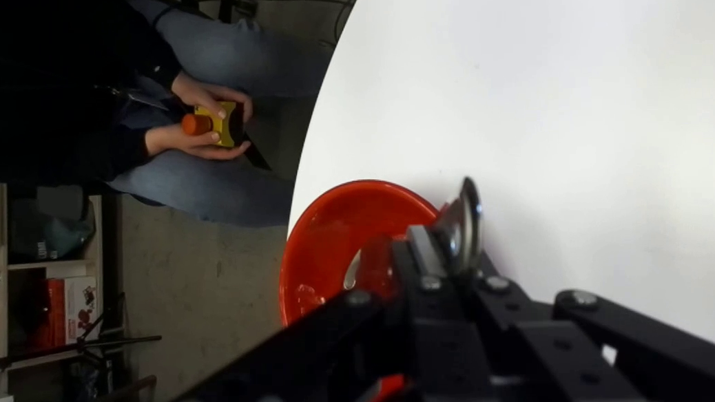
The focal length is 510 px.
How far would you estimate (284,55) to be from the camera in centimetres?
95.7

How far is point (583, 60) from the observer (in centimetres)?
30.6

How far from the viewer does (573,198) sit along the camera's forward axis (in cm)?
30.9

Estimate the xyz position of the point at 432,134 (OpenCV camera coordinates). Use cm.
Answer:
(5.5, -4.8, 37.0)

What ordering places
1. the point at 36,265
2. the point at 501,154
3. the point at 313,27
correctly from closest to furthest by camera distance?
the point at 501,154 → the point at 313,27 → the point at 36,265

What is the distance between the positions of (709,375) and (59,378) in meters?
2.252

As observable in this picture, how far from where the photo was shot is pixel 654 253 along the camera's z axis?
283 millimetres

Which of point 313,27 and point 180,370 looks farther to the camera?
point 180,370

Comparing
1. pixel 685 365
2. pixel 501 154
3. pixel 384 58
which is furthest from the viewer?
pixel 384 58

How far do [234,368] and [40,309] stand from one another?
6.930 feet

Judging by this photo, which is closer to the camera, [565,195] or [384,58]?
[565,195]

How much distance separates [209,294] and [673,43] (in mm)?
1592

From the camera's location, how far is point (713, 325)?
0.267 metres

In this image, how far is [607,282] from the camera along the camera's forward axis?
11.73 inches

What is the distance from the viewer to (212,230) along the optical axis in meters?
1.661

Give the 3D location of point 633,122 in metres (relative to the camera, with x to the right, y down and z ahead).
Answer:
(0.154, -0.044, 0.289)

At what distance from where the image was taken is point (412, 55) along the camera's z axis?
381 millimetres

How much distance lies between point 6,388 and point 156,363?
1.542 ft

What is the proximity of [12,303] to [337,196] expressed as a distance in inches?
74.78

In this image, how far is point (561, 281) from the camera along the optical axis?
314mm

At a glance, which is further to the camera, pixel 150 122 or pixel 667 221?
pixel 150 122

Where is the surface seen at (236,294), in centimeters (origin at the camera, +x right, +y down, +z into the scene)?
(-38.2, 29.4, 157.7)

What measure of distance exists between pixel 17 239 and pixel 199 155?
124.7 cm
